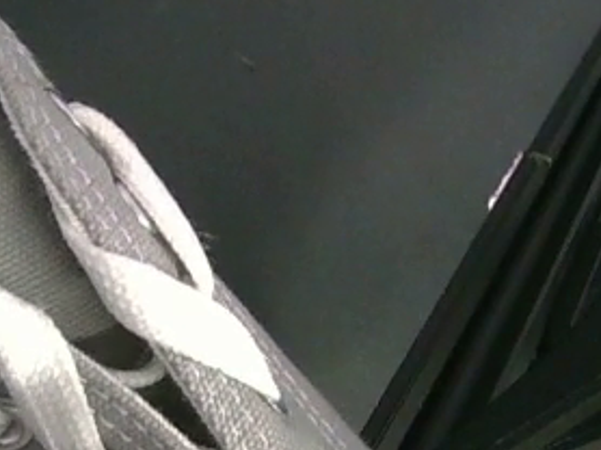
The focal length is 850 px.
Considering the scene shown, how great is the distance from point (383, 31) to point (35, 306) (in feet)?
0.675

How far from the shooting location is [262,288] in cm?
21.7

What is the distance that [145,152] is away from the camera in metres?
0.193

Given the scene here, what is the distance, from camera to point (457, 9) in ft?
1.095

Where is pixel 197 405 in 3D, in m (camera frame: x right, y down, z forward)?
(-0.013, 0.024, 0.109)

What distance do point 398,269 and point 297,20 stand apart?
0.268 feet

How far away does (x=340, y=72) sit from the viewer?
26.3 centimetres

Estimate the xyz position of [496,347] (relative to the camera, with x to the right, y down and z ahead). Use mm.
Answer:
(69, 44, 314)

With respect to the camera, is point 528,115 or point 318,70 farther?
point 528,115

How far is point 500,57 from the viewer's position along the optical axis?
1.170 feet

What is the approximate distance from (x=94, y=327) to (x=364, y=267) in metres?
0.152

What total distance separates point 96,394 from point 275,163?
13.1cm

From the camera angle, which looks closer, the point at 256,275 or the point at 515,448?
the point at 515,448

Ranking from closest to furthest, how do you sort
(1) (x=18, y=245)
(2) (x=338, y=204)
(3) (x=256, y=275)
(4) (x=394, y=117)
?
(1) (x=18, y=245) < (3) (x=256, y=275) < (2) (x=338, y=204) < (4) (x=394, y=117)

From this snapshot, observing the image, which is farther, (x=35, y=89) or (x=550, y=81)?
(x=550, y=81)

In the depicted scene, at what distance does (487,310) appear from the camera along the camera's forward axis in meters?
0.317

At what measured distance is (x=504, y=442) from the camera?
14.5 cm

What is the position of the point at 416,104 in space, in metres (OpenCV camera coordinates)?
(0.038, -0.040, 0.296)

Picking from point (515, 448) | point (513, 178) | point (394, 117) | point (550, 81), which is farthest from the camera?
point (550, 81)

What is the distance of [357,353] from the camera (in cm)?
24.5

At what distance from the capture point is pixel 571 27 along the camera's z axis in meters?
0.427

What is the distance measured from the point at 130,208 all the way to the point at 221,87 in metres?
0.111

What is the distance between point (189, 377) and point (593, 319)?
7.1cm
